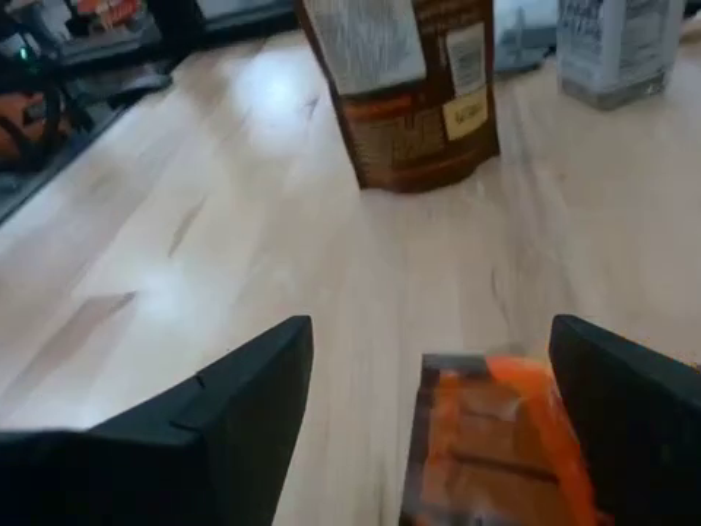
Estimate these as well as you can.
### If you measured straight from the point at (579, 24) to the point at (618, 29) with a ruler, what would you get?
2.0 cm

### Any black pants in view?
No

### Tell me if the point at (105, 294) is beyond 10 cm from the camera.
Yes

